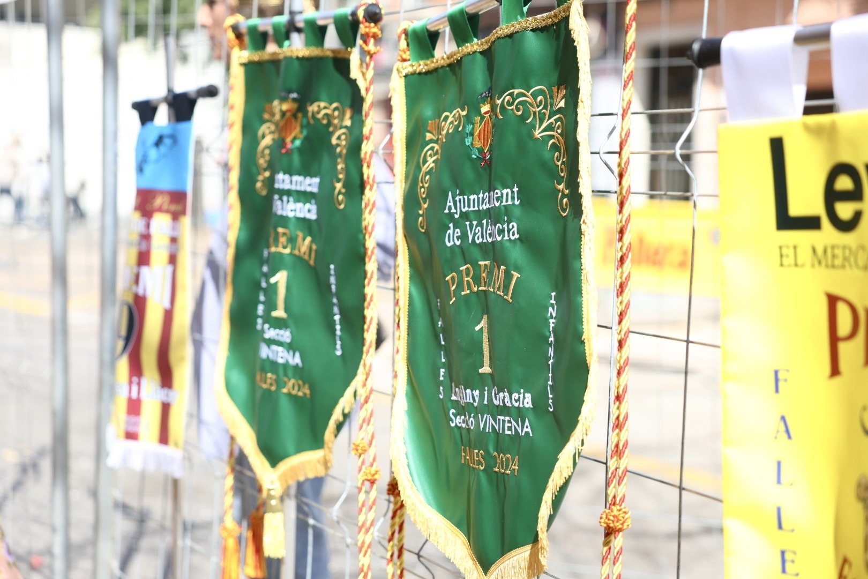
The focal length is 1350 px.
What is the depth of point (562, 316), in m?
1.389
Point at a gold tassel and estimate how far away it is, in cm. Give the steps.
Pixel: (274, 526)
Opposite edges: (272, 487), (274, 558)
Apparent size = sqrt((274 - 272)^2 + (558 - 487)^2) = 71 px
Real size: about 9.4 cm
Distance = focal length * real size / apparent size = 1350 * 9.4 / 71 = 178.7 cm
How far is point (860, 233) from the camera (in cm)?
123.1
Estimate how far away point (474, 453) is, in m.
1.494
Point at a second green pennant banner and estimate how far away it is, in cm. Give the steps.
Pixel: (293, 253)
Opposite edges: (279, 490), (311, 24)
Apparent size = sqrt((311 - 279)^2 + (490 - 24)^2) = 467 px
Real size: about 60.8 cm
Distance = focal length * real size / apparent size = 1350 * 60.8 / 467 = 175.8 cm
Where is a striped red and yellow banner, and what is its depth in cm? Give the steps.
Pixel: (155, 310)
Opposite edges: (145, 469), (169, 125)
Apparent size = sqrt((169 - 145)^2 + (469 - 125)^2) = 345 px
Real size: about 53.9 cm
Distance = focal length * real size / apparent size = 1350 * 53.9 / 345 = 210.9 cm
